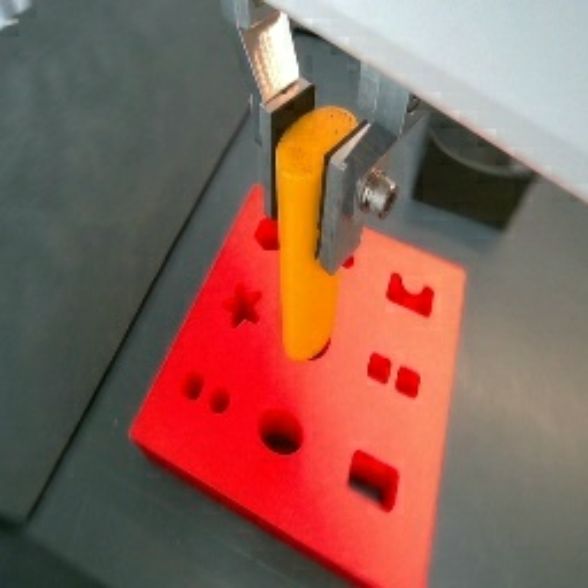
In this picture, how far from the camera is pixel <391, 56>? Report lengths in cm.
7.1 centimetres.
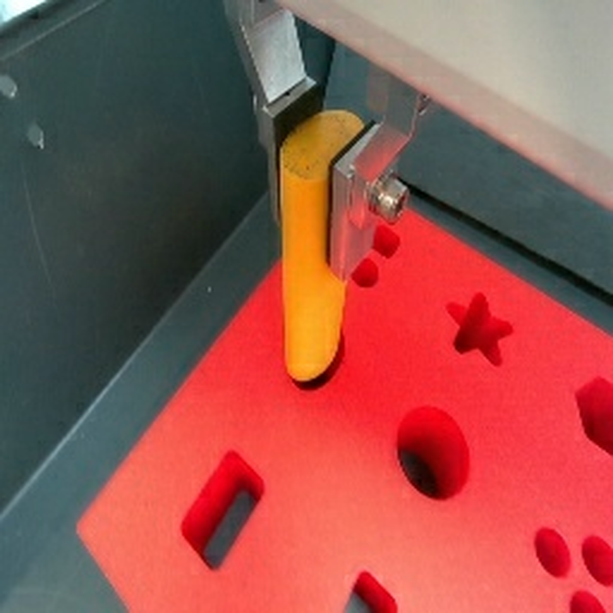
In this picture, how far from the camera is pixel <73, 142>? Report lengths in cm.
20.3 centimetres.
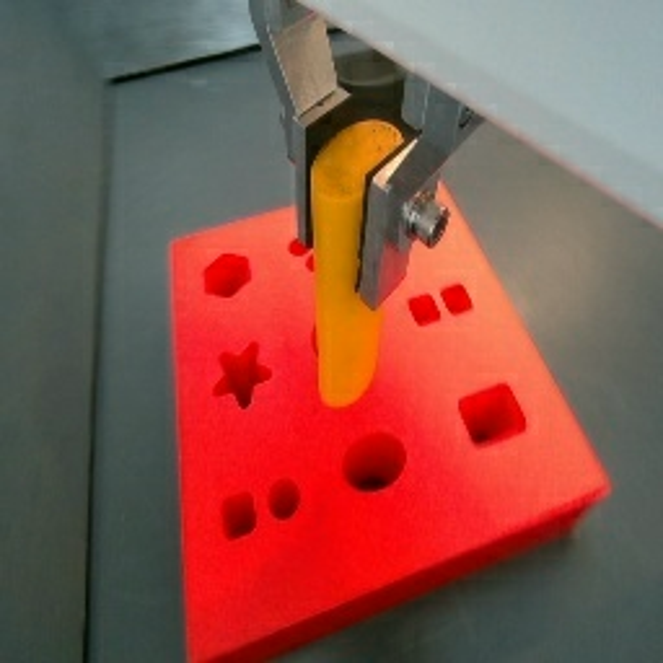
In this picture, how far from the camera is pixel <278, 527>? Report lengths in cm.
21.6 centimetres.
